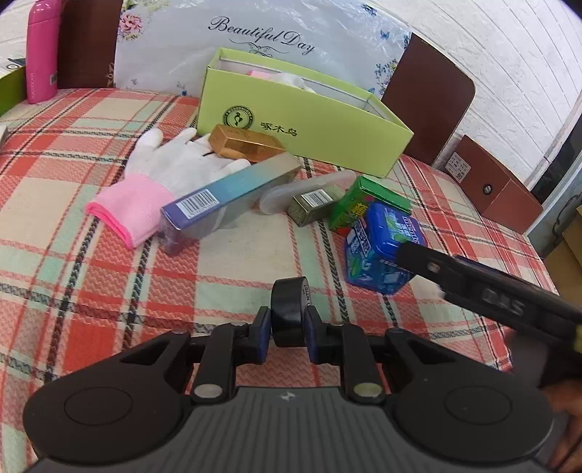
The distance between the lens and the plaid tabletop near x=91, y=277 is 0.150 m.
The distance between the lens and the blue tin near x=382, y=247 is 0.193 m.
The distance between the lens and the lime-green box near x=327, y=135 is 0.317 m.
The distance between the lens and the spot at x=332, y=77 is 0.390 m.
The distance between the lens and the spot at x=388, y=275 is 0.213 m.
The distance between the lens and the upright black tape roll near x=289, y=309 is 0.138 m.
